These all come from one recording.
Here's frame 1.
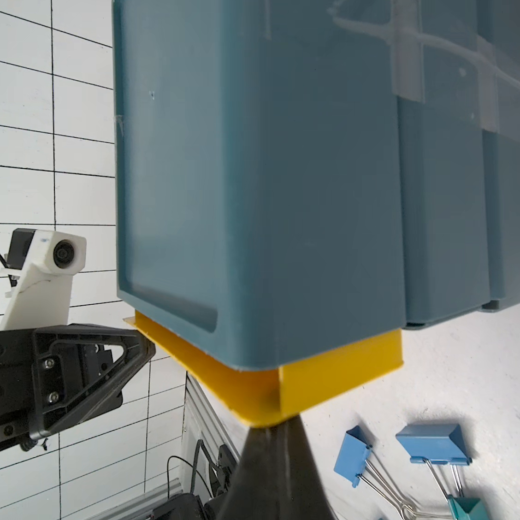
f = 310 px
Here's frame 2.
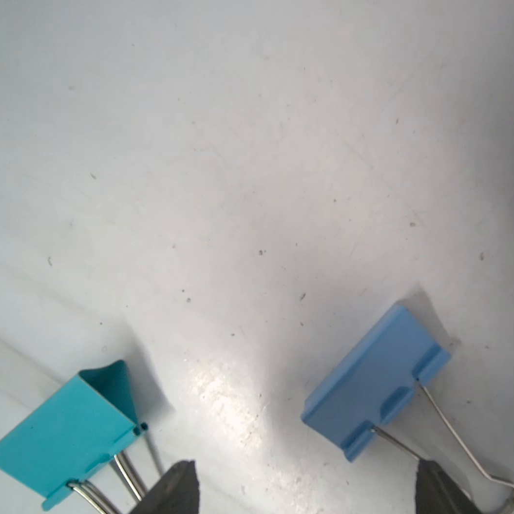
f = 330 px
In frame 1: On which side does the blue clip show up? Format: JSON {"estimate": "right"}
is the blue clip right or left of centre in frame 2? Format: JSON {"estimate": "left"}
